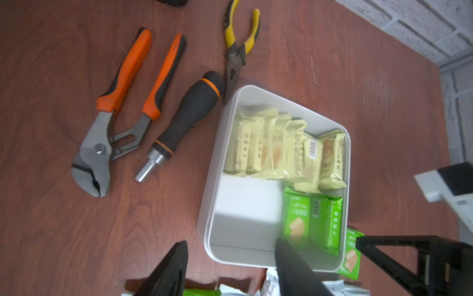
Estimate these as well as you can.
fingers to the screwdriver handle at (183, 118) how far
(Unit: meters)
0.143 m

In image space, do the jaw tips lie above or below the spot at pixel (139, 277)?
above

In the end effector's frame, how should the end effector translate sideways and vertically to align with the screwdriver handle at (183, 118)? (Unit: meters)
left: 0.058 m, up: 0.033 m

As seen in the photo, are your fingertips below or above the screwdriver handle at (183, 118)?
below

